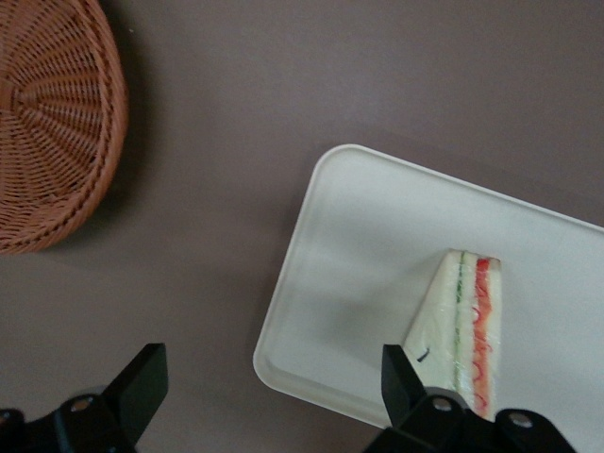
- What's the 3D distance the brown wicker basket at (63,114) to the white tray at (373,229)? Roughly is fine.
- roughly 0.31 meters
